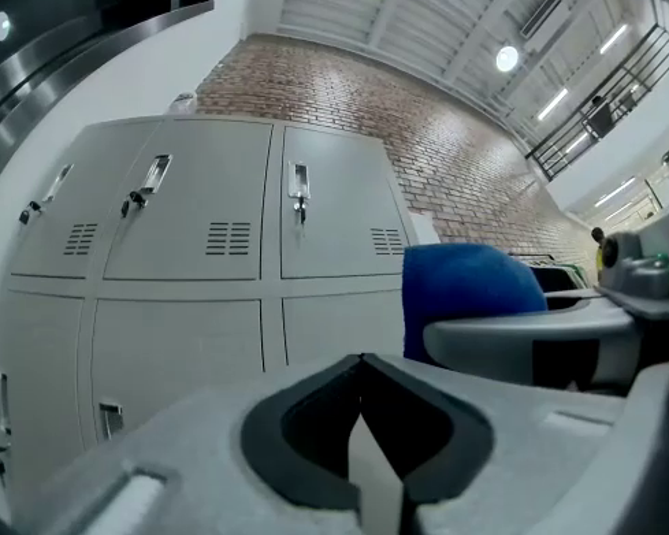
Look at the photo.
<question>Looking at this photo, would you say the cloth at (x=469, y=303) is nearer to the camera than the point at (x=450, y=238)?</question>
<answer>Yes.</answer>
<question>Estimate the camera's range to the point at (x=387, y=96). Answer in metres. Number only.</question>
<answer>1.85</answer>
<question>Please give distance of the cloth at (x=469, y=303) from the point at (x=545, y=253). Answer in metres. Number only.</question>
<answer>2.56</answer>
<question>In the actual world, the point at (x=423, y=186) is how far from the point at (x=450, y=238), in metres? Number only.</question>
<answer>0.41</answer>
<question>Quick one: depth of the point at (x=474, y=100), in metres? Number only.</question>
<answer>3.09</answer>
